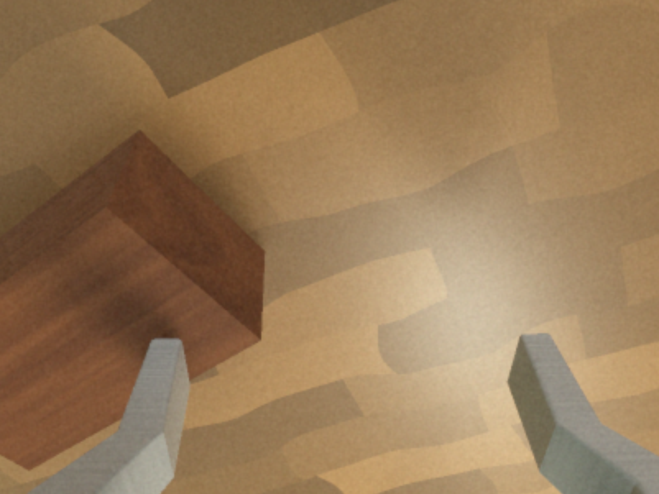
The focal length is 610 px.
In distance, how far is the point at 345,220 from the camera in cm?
15.7

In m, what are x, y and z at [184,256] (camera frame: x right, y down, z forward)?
(-0.031, 0.002, 0.127)

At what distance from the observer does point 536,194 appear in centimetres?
15.6

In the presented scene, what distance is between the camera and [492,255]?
0.17m

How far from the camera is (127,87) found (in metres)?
0.13

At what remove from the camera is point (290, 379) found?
7.66 inches

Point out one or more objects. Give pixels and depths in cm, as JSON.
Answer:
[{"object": "block", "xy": [79, 309], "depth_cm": 12.8}]

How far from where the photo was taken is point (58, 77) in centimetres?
12.8

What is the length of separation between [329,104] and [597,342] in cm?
11.6

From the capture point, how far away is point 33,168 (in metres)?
0.14

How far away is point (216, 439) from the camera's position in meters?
0.21

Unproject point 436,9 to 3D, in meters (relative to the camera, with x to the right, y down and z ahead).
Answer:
(0.022, -0.050, 0.124)
